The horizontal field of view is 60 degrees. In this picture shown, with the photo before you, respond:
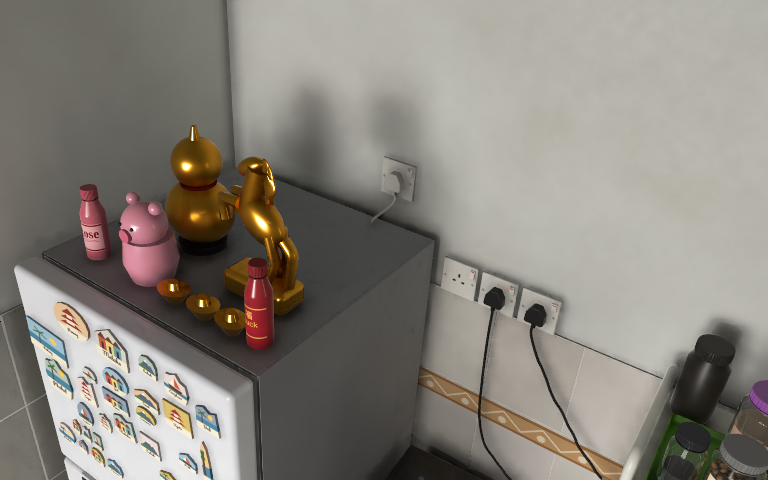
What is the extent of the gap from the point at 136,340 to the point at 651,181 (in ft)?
3.042

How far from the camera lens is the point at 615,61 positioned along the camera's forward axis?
3.668ft

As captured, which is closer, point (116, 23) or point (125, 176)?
point (116, 23)

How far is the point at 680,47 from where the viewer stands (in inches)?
41.48

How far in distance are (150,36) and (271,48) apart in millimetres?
268

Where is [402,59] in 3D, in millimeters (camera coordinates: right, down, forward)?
(38, -369, 1352)

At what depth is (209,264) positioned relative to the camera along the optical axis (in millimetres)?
1311

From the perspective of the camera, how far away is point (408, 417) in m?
1.691

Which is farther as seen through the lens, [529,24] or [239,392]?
[529,24]

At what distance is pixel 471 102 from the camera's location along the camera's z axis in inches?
51.26

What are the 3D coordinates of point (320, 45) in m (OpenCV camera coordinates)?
(-0.140, -0.429, 1.457)

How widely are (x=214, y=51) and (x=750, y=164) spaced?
3.837 feet

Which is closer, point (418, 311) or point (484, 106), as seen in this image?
point (484, 106)

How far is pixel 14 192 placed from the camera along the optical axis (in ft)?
4.200

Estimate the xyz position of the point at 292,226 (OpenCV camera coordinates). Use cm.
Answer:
(-20.2, -3.0, 146.3)

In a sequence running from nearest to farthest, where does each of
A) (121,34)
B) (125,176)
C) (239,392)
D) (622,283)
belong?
(239,392), (622,283), (121,34), (125,176)

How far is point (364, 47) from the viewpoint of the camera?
1.393 metres

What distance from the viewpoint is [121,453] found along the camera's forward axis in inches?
52.05

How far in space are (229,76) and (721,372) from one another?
49.74 inches

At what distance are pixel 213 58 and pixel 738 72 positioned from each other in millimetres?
1125

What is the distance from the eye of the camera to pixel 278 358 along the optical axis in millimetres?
1087

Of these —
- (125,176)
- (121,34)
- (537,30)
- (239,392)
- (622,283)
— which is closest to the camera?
(239,392)

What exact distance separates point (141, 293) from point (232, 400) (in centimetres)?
33.0
